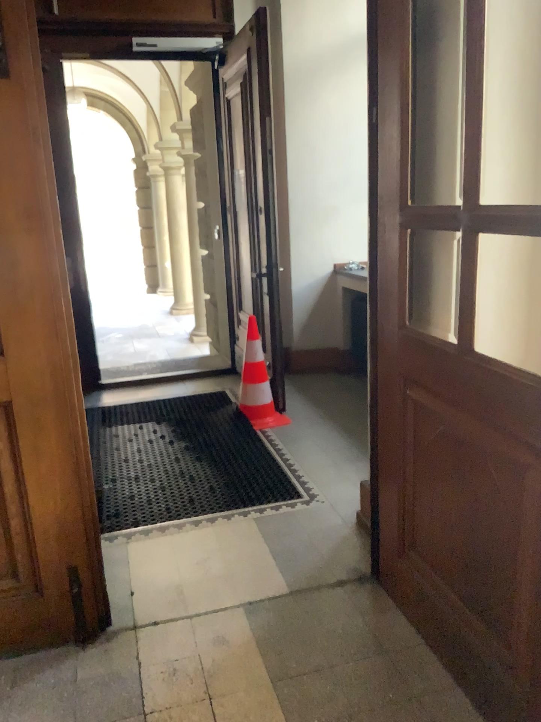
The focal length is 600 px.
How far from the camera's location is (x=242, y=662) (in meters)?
2.00

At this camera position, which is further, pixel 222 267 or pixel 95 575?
pixel 222 267

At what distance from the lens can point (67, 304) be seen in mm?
1888

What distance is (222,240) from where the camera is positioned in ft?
15.7

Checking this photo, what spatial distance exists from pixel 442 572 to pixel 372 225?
45.8 inches

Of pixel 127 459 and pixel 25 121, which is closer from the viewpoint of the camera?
pixel 25 121

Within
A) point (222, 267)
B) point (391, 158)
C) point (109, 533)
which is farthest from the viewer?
point (222, 267)

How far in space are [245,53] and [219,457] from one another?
2713 mm

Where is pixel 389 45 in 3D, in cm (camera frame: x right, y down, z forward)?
(38, -98, 192)

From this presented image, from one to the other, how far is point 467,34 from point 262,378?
298cm

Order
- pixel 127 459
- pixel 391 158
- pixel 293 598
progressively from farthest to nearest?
pixel 127 459 > pixel 293 598 > pixel 391 158

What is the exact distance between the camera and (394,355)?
6.82 feet

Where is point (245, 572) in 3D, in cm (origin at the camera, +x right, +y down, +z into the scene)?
(-10, 90, 249)

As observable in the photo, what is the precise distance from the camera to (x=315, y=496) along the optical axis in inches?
122

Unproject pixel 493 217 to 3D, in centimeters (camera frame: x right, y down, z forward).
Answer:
(53, -32, 142)

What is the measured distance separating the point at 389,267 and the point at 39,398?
1.24m

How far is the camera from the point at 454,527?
5.88 ft

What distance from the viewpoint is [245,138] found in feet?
14.1

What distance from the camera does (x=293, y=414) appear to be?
4289 mm

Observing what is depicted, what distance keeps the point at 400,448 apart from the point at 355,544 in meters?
0.73

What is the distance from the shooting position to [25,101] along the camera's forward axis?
1746mm

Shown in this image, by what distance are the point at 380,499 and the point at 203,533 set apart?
3.07ft

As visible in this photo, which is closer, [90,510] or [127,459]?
[90,510]
